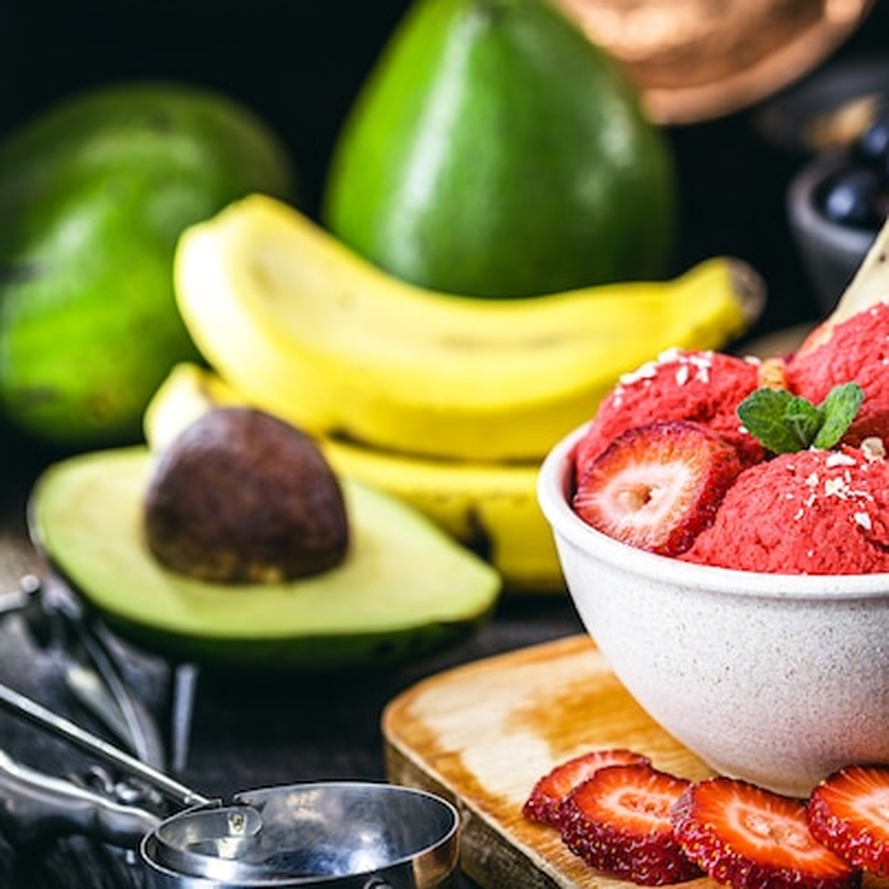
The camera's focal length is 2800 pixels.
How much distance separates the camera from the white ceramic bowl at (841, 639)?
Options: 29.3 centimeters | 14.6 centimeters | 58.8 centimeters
58.8 centimeters
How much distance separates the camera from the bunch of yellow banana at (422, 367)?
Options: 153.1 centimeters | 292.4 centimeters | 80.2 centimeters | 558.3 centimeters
80.2 centimeters
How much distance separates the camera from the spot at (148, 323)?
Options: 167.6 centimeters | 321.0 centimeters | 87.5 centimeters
87.5 centimeters
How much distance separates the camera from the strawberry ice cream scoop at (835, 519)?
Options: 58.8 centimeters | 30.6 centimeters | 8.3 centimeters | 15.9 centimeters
58.8 centimeters
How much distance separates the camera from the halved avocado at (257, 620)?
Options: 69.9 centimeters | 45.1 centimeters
69.9 centimeters
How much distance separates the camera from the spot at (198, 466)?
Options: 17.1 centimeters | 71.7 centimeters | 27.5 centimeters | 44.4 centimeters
71.7 centimeters
